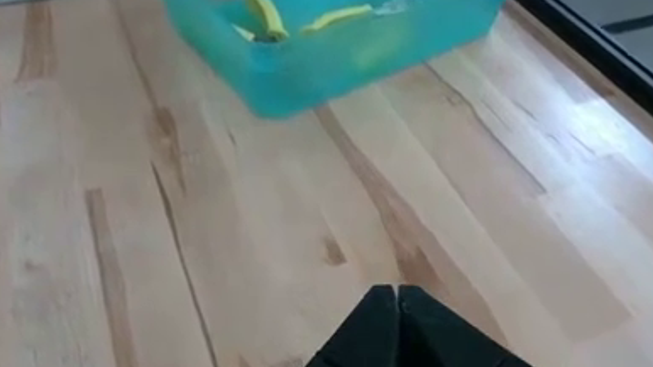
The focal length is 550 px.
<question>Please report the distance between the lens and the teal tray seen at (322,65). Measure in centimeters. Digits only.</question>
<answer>39.4</answer>
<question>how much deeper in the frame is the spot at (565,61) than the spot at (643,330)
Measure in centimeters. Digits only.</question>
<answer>17.4</answer>
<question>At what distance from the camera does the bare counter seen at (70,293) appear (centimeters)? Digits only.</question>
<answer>29.7</answer>
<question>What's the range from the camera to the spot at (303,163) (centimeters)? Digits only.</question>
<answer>37.1</answer>
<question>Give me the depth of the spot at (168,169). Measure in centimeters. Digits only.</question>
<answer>36.3</answer>
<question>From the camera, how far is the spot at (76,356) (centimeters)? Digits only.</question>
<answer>27.2</answer>
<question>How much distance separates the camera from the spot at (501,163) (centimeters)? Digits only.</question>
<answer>37.5</answer>
